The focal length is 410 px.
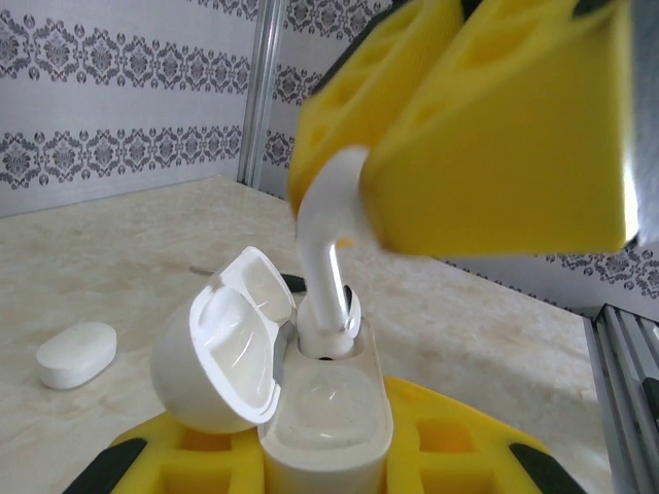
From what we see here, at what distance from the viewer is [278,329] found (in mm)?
85

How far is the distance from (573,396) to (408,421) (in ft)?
1.480

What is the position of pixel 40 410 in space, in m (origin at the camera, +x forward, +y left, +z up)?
(0.281, 0.198, -0.112)

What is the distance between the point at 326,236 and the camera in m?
0.069

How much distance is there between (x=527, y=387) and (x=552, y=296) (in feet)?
1.102

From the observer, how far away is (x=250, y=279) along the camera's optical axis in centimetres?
9.3

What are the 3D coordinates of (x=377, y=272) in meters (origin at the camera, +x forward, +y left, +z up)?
(0.596, -0.080, -0.032)

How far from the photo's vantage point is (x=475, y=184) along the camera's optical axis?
0.053 m

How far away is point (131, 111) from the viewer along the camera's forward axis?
2.030 ft

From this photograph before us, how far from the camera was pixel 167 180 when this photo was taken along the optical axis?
0.730 m

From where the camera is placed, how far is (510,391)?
1.339 feet

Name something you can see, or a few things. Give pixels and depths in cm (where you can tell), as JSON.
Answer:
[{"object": "lid", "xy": [221, 355]}, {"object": "charging case", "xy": [324, 417], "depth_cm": 6.5}, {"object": "earbud", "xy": [327, 268], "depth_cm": 7.7}, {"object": "desk", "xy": [124, 268], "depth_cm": 46.4}]

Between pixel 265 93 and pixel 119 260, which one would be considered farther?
pixel 265 93

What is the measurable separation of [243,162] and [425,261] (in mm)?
464

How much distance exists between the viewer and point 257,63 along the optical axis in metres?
0.809

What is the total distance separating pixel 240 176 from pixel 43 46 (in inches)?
17.97

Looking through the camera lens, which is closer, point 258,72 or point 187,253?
point 187,253

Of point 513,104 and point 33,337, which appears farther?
point 33,337
